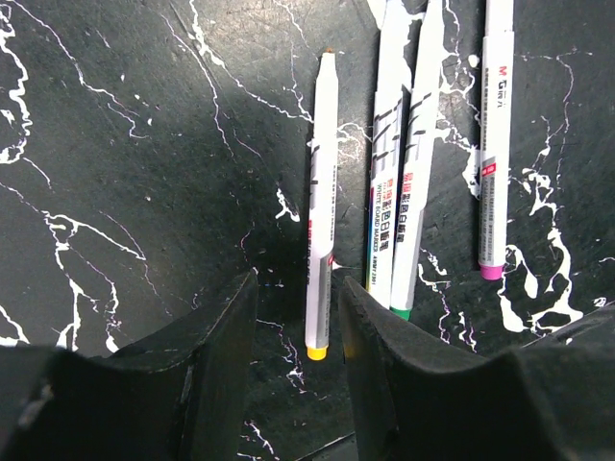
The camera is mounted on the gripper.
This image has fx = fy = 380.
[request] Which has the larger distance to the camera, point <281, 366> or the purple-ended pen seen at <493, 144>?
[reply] point <281, 366>
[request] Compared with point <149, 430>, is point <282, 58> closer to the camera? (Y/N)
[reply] N
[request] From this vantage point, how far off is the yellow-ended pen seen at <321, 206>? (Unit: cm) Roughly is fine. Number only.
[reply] 15
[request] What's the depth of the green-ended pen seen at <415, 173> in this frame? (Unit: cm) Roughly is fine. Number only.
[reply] 15
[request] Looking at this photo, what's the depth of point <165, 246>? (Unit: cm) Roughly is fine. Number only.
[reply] 16
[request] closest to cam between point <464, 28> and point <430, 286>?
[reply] point <464, 28>
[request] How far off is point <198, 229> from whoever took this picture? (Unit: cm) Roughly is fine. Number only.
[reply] 15
